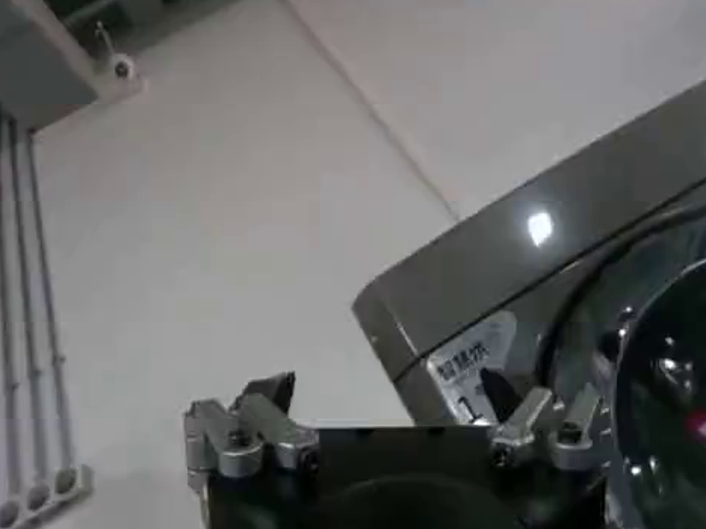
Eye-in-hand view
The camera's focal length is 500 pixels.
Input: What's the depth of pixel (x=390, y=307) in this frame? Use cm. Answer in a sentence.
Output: The distance from the camera to pixel (x=390, y=307) is 65.2 centimetres.
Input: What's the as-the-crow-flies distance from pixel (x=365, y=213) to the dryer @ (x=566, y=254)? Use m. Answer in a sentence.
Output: Between pixel (x=365, y=213) and the dryer @ (x=566, y=254), the distance is 0.734 metres.
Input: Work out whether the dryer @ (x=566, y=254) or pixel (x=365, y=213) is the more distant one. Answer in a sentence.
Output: Measured from the camera, the farther of the dryer @ (x=566, y=254) and pixel (x=365, y=213) is pixel (x=365, y=213).
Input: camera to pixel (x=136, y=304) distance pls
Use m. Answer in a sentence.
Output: The range from the camera to pixel (x=136, y=304) is 1.366 metres.
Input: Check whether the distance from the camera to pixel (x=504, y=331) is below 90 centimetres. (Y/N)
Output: Y
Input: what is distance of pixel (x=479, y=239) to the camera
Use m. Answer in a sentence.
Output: The range from the camera to pixel (x=479, y=239) is 0.658 metres.
